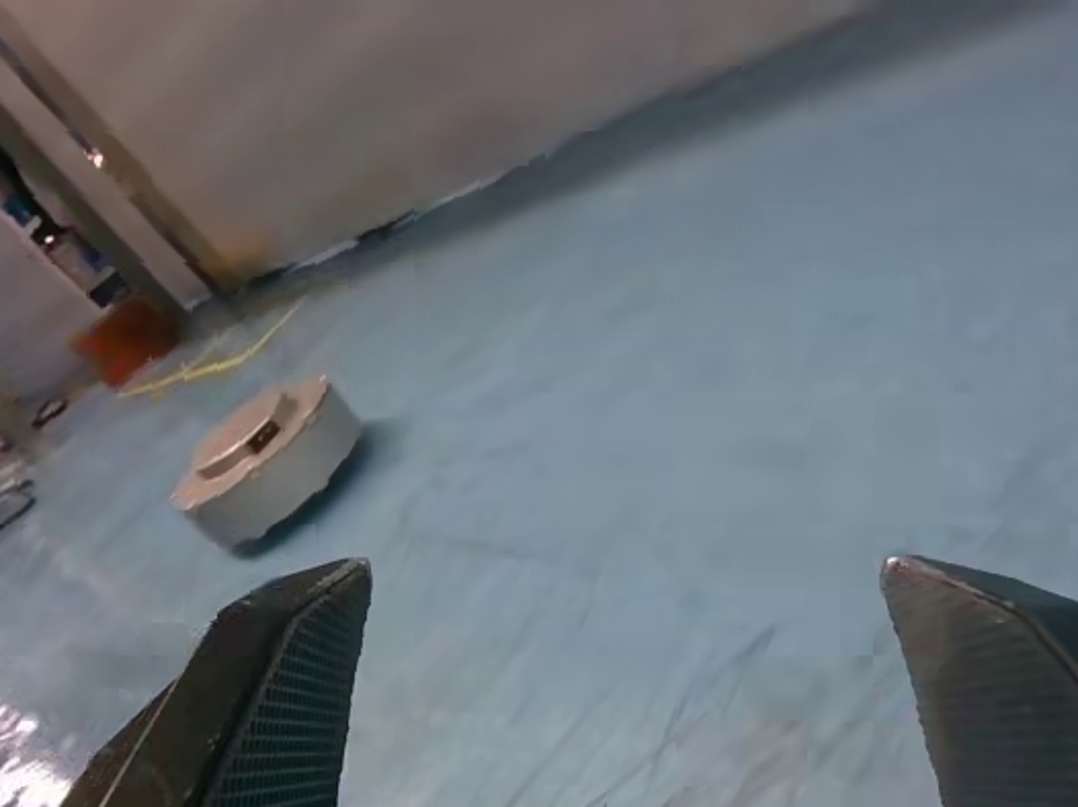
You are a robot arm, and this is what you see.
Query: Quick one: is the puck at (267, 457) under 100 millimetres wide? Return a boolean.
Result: true
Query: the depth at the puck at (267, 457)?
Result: Roughly 33.8 centimetres.
